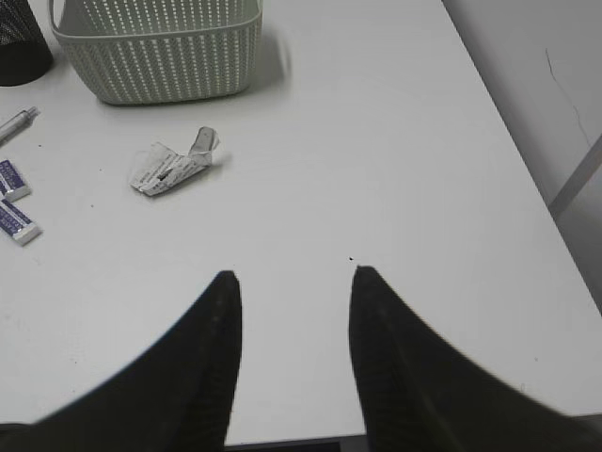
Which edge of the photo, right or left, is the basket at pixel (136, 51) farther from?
right
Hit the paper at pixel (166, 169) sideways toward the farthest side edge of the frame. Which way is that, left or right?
right
